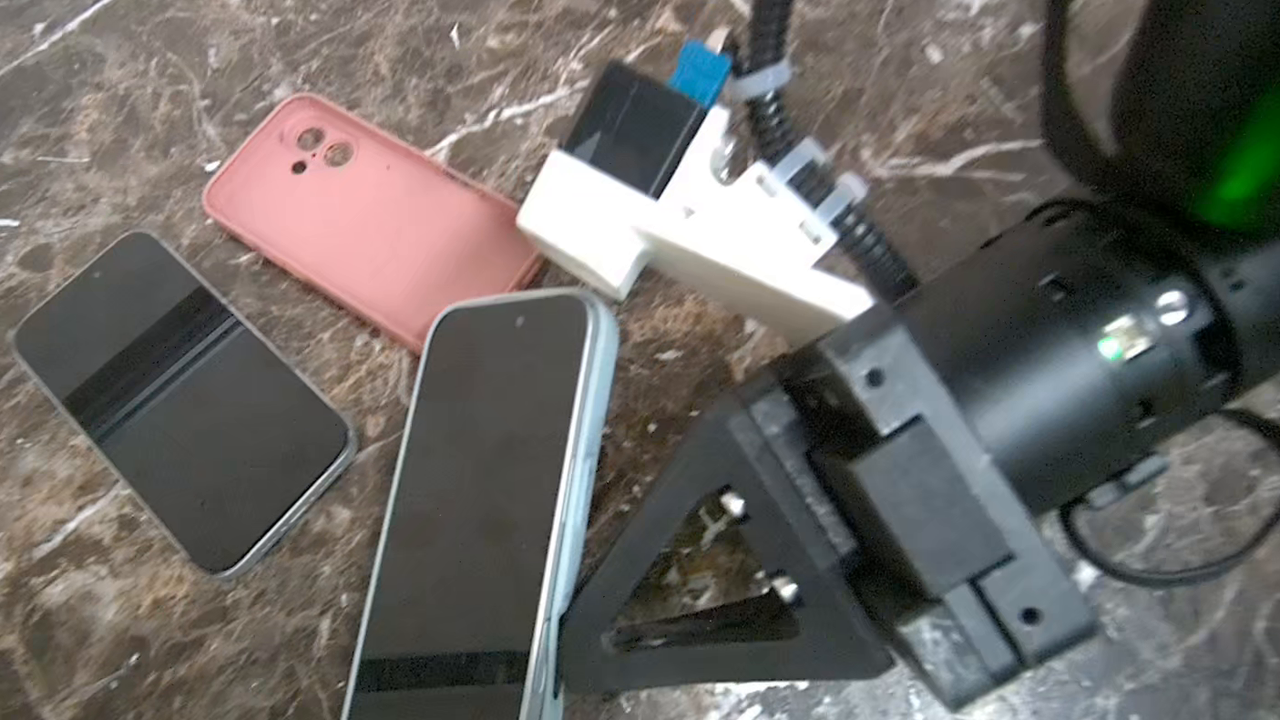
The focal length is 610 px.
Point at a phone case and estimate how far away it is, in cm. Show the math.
Location: (332, 197)
Edges: (329, 296), (420, 151)
Span in the image = √((420 − 329)² + (296 − 151)²) = 171 px
Physical span ≈ 7.7 cm
Distance from the camera = focal length × physical span / span in the image = 610 × 7.7 / 171 = 27.5 cm
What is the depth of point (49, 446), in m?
0.24
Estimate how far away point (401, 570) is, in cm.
18.6
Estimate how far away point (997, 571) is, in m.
0.10
